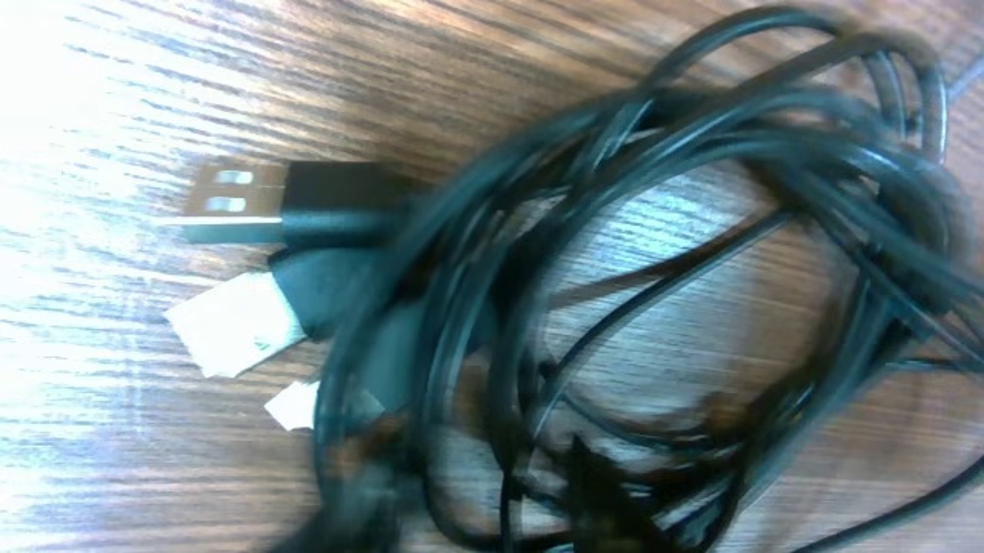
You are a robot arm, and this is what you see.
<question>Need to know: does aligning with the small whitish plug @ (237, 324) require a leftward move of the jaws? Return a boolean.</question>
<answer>true</answer>
